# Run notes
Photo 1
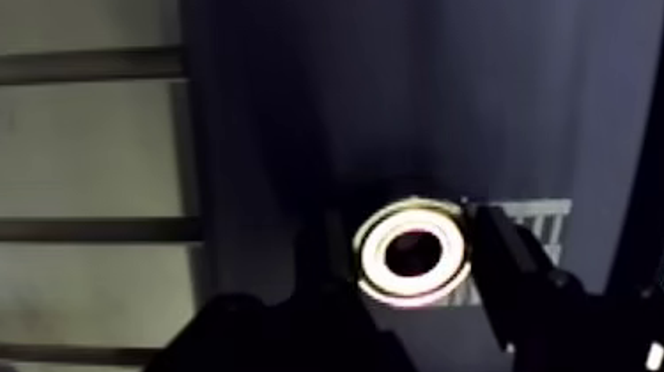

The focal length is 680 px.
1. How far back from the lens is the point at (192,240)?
The depth is 19.2 centimeters.
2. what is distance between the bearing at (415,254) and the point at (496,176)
Roughly 3.0 centimeters in a straight line.
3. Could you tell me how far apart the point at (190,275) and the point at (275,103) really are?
About 6.2 centimeters.
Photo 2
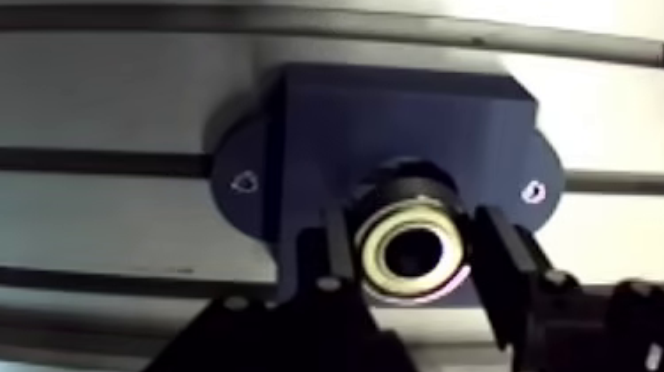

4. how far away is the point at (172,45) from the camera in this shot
Roughly 20.3 centimeters from the viewpoint.
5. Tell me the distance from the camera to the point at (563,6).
Approximately 20.5 centimeters.
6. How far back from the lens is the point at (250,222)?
Roughly 22.2 centimeters from the viewpoint.
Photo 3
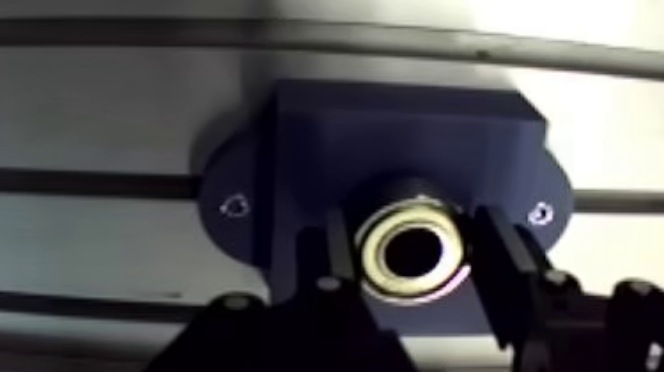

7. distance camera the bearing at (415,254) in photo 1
About 18.3 centimeters from the camera.
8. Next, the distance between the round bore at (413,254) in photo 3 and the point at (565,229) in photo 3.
Around 7.1 centimeters.
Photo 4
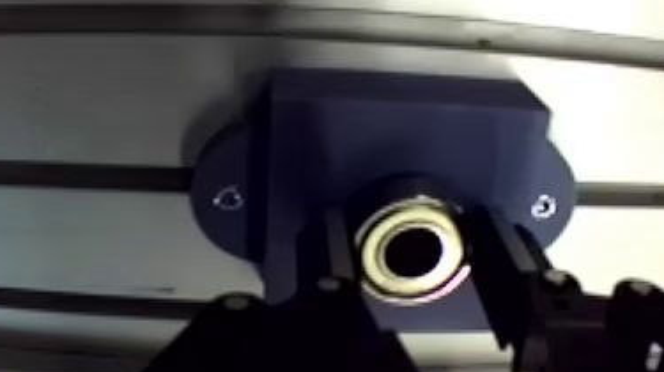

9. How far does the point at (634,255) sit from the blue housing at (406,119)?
11.5 centimeters or so.
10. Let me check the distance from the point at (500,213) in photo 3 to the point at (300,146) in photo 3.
approx 5.5 centimeters
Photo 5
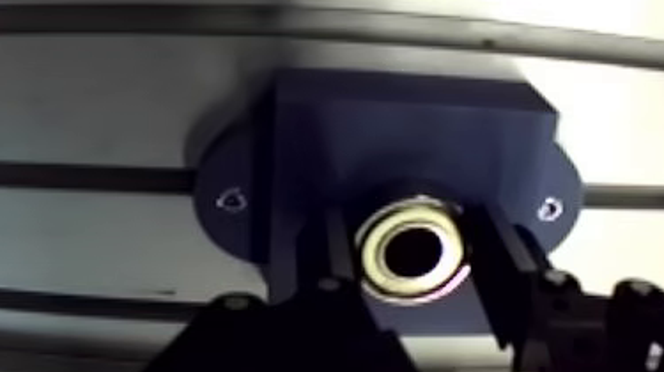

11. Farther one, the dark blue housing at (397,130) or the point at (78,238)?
The point at (78,238) is further.
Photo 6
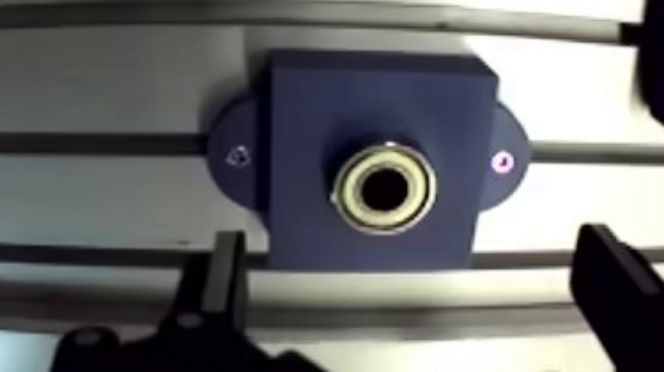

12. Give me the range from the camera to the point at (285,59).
It's about 22.0 centimeters away.
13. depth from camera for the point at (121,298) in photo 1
Its depth is about 19.9 centimeters.
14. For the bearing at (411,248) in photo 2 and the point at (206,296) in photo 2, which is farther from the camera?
The point at (206,296) in photo 2 sits farther back.
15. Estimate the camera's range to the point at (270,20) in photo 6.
Depth: 23.1 centimeters.
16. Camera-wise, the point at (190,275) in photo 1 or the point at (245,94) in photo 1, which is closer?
That's the point at (245,94) in photo 1.
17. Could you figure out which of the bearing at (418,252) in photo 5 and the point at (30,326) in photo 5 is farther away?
The point at (30,326) in photo 5 is further.
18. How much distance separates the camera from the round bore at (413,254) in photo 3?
It's roughly 18.5 centimeters from the lens.
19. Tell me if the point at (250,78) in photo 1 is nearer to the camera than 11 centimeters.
no
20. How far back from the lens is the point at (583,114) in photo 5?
20.0 centimeters from the camera.
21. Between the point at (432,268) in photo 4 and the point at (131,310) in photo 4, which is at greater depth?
Probably the point at (131,310) in photo 4.
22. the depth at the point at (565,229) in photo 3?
It's roughly 22.5 centimeters from the lens.
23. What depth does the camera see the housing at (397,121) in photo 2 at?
Roughly 19.3 centimeters.
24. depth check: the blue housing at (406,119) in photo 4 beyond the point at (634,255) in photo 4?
no
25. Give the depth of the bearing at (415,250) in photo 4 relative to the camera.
Approximately 18.4 centimeters.
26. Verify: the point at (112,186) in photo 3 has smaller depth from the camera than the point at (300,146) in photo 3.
no
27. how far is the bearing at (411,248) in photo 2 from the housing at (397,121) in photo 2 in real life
The distance is about 3.7 centimeters.
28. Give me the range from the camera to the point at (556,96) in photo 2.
22.0 centimeters.
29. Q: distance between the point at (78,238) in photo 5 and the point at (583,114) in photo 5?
Roughly 16.4 centimeters.
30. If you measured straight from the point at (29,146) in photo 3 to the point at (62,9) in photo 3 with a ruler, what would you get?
Best guess: 4.6 centimeters.
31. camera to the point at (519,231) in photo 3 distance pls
The camera is 17.1 centimeters from the point at (519,231) in photo 3.
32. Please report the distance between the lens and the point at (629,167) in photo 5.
Around 20.9 centimeters.
